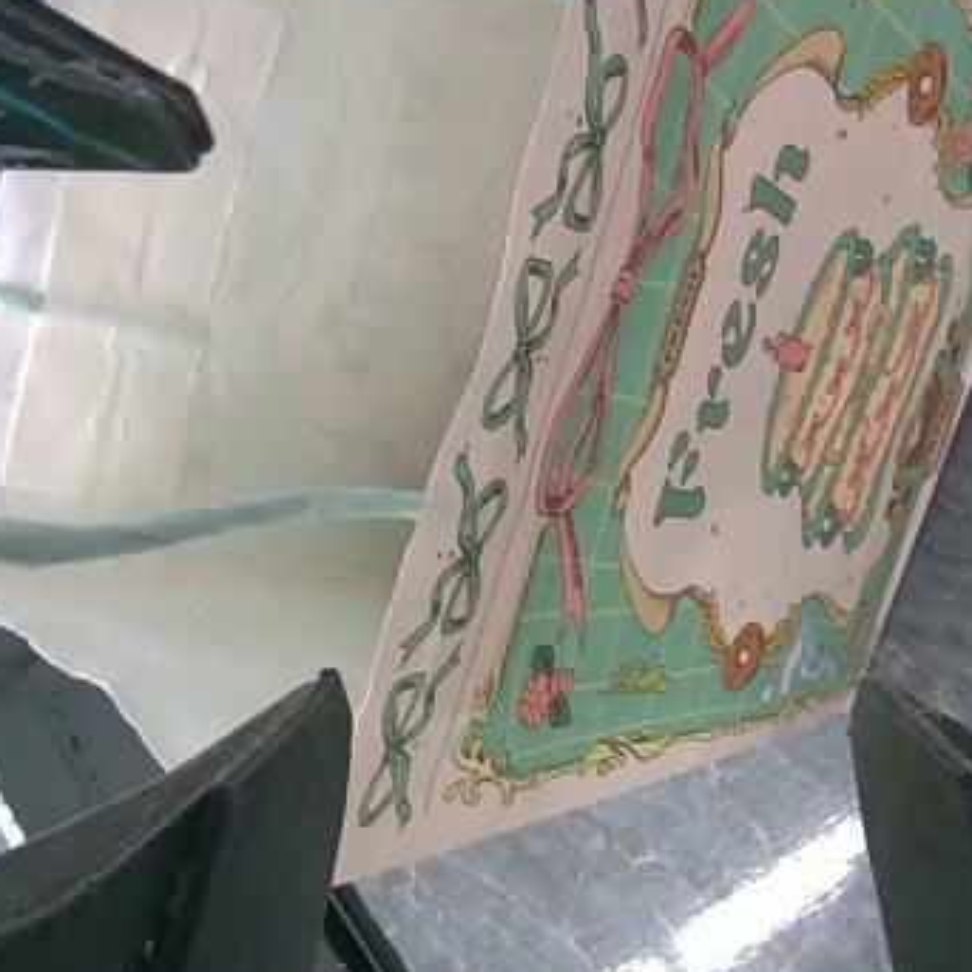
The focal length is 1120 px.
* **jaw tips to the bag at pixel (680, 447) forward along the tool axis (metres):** 0.076
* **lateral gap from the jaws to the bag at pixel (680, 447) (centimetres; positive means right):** 1.5
